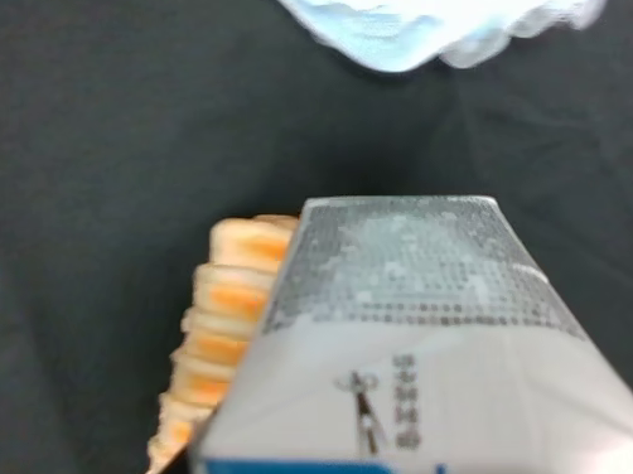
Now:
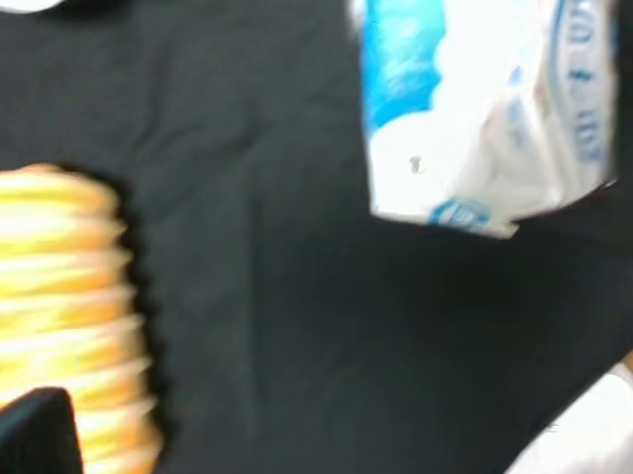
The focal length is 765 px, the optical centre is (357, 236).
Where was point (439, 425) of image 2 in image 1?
out of view
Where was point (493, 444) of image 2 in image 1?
out of view
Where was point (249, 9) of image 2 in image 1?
[537, 113]
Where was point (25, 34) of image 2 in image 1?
[344, 74]
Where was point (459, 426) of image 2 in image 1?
out of view
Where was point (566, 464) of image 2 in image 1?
out of view
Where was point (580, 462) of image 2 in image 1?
out of view
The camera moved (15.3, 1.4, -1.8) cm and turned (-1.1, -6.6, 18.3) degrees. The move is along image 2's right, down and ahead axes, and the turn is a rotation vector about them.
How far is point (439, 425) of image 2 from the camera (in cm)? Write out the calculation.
Match in image 1: out of view, so can't triangulate
Depth by eye ≈ 38.8 cm
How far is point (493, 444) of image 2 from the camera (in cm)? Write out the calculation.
Match in image 1: out of view, so can't triangulate
Depth by eye ≈ 39.1 cm
